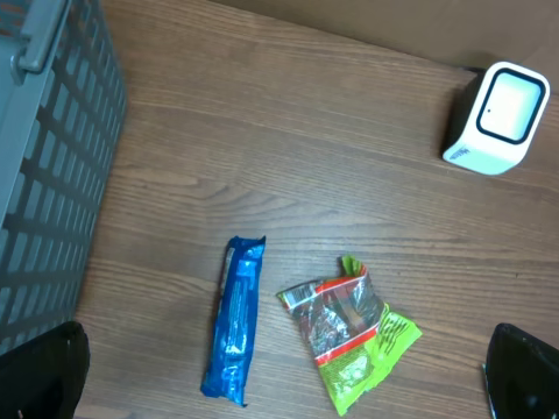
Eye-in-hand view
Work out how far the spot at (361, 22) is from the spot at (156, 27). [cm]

Approximately 28.3 centimetres

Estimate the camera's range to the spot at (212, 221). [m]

Approximately 0.480 metres

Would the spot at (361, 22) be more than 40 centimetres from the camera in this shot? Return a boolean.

True

